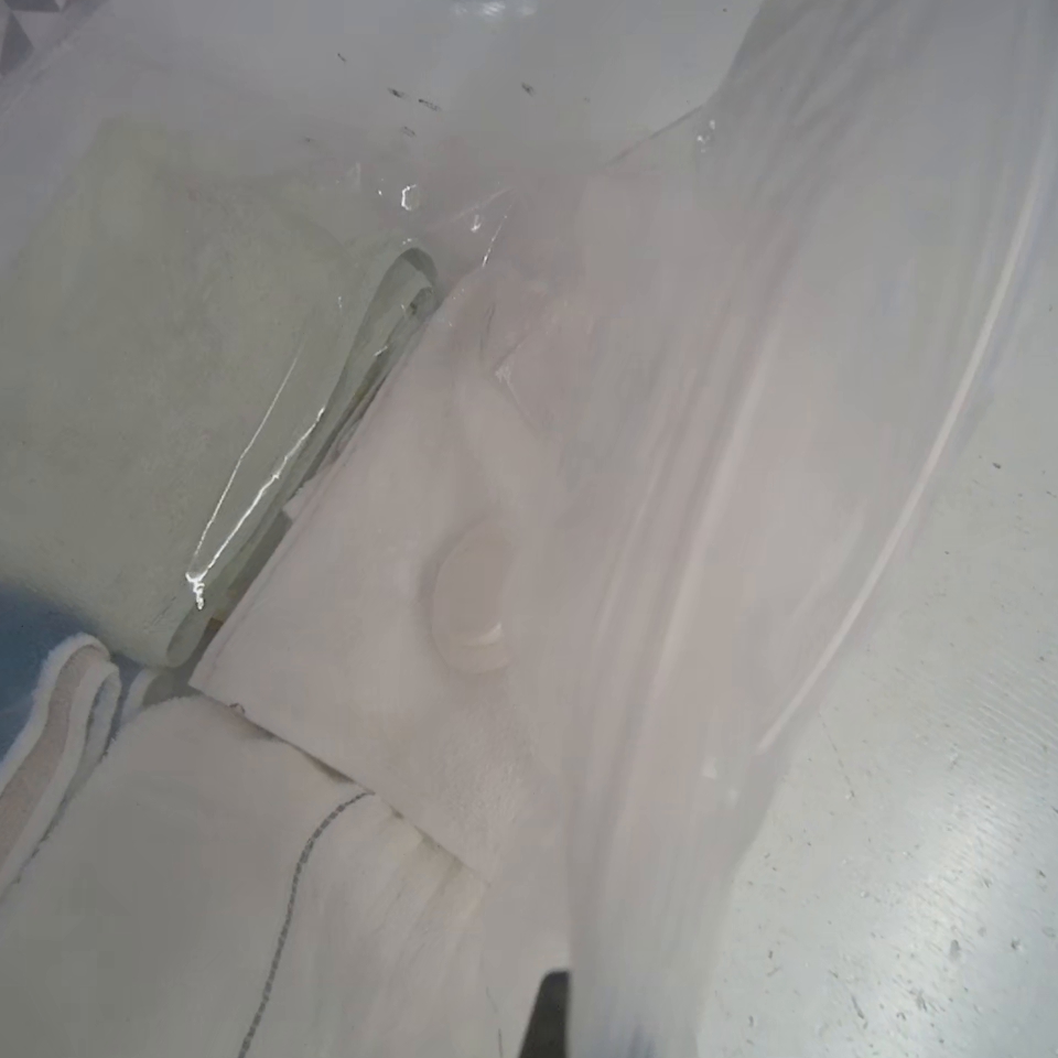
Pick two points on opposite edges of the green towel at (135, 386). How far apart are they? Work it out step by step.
Physical size ≈ 21.9 cm
Edge pixels: (0, 579), (285, 176)
Size in pixels = √((285 - 0)² + (579 - 176)²) = 494 px
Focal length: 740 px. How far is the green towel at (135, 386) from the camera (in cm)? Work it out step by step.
Distance from the camera = focal length × physical size / size in pixels = 740 × 21.9 / 494 = 32.8 cm
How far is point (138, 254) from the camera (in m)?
0.35
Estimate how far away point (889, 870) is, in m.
0.27
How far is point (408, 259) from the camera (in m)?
0.34
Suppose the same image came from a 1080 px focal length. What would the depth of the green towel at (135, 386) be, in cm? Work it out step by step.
Distance from the camera = focal length × physical size / size in pixels = 1080 × 21.9 / 494 = 47.9 cm
